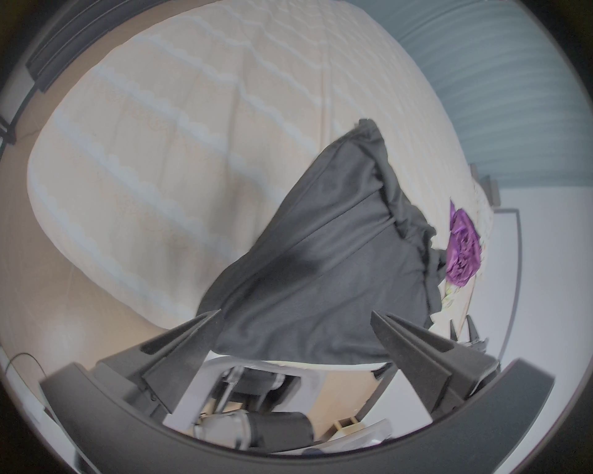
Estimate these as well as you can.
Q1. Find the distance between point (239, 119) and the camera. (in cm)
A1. about 14.0 centimetres

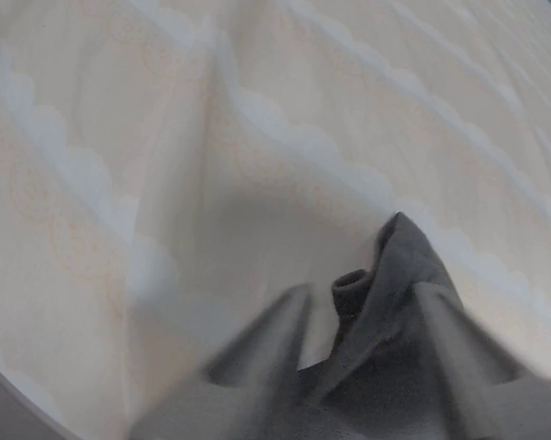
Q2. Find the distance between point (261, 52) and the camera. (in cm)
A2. about 11.6 centimetres

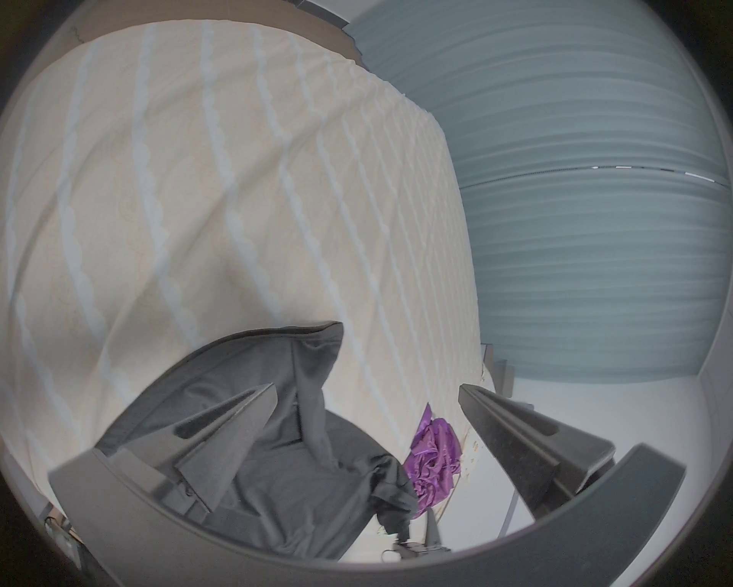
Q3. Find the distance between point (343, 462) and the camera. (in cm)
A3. about 24.1 centimetres

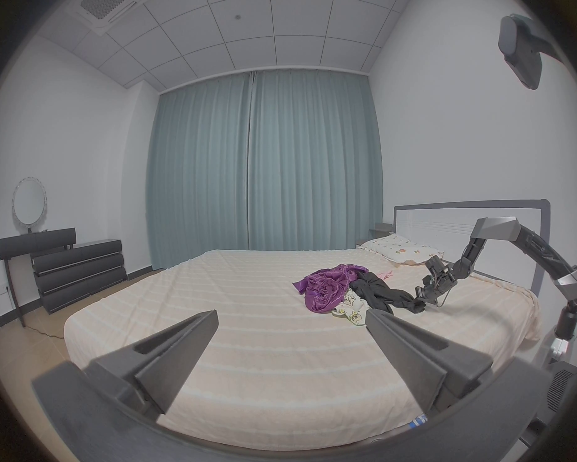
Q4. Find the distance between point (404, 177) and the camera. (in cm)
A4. about 141.1 centimetres

